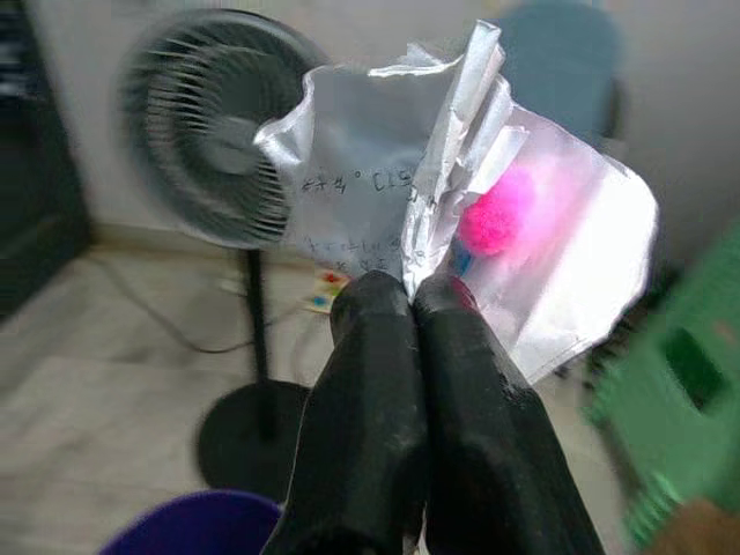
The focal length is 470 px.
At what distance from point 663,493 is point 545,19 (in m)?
0.949

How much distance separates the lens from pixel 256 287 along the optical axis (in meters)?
0.746

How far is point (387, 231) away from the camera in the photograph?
0.119 meters

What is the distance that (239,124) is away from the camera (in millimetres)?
504

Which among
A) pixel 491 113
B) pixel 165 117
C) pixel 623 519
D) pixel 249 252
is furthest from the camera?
pixel 623 519

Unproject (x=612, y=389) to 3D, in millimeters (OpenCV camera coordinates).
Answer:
(514, 249, 990)

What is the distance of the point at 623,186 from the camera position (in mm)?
114

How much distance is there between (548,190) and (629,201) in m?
0.019

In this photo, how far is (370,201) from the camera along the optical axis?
4.72 inches

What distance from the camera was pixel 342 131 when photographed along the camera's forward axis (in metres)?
0.122

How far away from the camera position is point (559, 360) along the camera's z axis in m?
0.114

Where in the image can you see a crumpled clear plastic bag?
[461, 221]

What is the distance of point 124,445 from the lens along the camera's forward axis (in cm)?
91.1

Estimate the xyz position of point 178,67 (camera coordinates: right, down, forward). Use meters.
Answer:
(-0.201, -0.214, 0.484)

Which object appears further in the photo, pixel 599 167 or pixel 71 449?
pixel 71 449

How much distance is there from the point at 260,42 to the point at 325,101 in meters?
0.421

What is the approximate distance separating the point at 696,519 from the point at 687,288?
0.392m

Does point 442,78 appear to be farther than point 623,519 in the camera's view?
No
